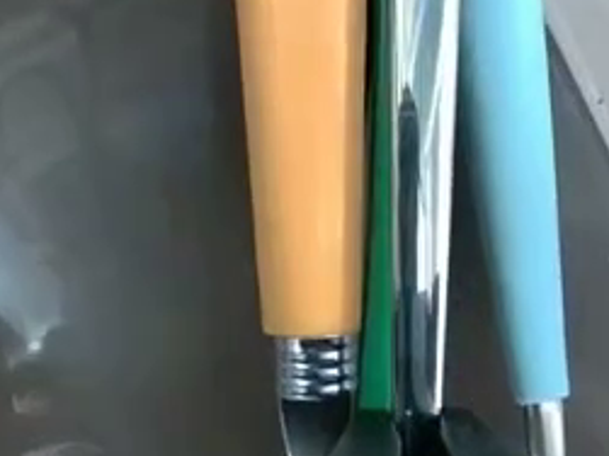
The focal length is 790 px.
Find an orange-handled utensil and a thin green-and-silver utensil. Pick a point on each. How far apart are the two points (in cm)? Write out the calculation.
Orange-handled utensil: at (299, 107), depth ≈ 10.2 cm
Thin green-and-silver utensil: at (384, 178), depth ≈ 10.7 cm
Offset in the image plane ≈ 1.4 cm
Depth offset = 10.7 − 10.2 = 0.5 cm
Total distance = √(offset in the image plane² + depth offset²) = √(1.4² + 0.5²) = 1.5 cm
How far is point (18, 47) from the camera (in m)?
0.120
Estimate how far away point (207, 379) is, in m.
0.128
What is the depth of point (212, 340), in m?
0.127
